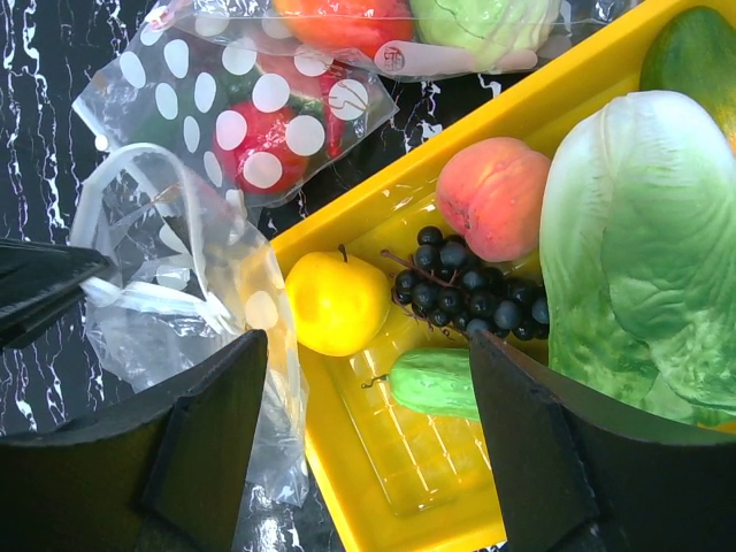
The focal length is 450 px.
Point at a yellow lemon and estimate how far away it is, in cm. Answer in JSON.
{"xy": [336, 301], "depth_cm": 30.2}
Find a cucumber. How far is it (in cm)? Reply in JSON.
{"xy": [437, 382], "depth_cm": 30.0}
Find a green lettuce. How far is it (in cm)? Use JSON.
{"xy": [644, 240], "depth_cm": 20.0}
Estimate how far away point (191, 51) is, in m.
0.351
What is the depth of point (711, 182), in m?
0.202
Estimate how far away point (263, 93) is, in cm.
33.6
